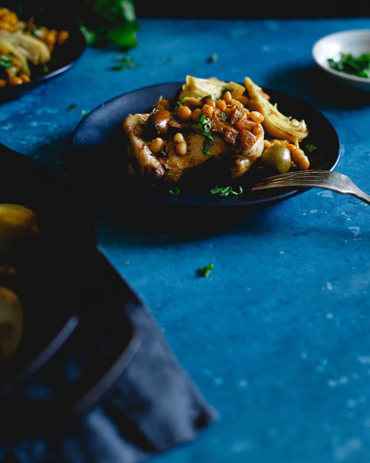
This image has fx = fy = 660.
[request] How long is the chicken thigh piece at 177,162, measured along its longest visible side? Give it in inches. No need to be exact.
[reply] Roughly 4 in.
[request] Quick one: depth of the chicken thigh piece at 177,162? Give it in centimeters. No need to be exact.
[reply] 55 cm from the camera.
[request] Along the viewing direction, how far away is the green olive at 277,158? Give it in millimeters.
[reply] 561 mm or so.
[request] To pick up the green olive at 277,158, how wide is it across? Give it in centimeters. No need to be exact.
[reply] Something like 2 cm.
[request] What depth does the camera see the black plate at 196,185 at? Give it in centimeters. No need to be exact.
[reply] Approximately 56 cm.
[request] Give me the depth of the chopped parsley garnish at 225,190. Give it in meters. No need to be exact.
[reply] Estimated at 0.54 m.
